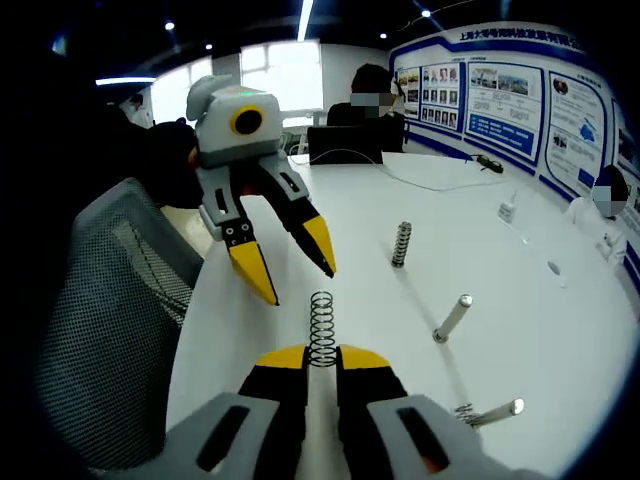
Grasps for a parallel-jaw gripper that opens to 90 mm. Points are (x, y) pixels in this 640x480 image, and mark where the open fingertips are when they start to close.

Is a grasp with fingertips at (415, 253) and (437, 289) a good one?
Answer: No

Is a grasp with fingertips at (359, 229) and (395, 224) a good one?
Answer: No

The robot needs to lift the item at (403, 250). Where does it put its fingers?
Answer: [[380, 248], [420, 244]]

